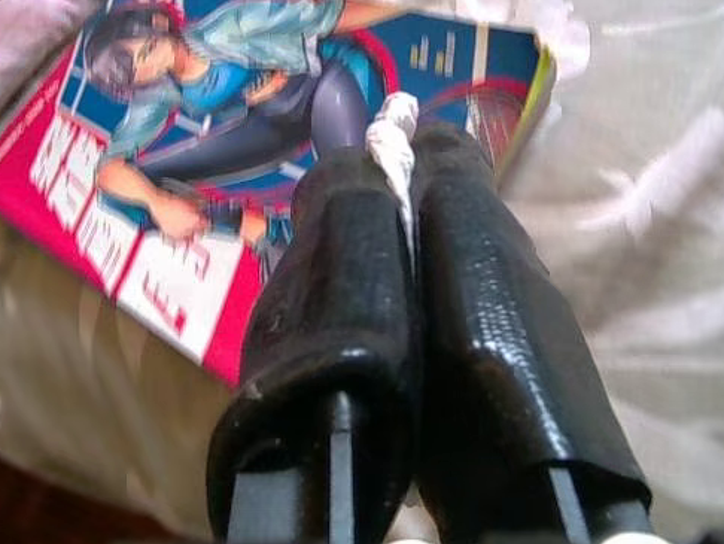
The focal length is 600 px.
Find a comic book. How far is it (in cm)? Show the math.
Pixel: (152, 161)
Edge pixels: (125, 309), (369, 3)
Span in the image = √((369 − 125)² + (309 − 3)²) = 391 px
Physical span ≈ 13.4 cm
Distance = focal length × physical span ÷ span in the image = 600 × 13.4 ÷ 391 = 20.6 cm
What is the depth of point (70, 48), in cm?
26.2
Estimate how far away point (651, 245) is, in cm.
16.7
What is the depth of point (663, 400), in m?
0.153
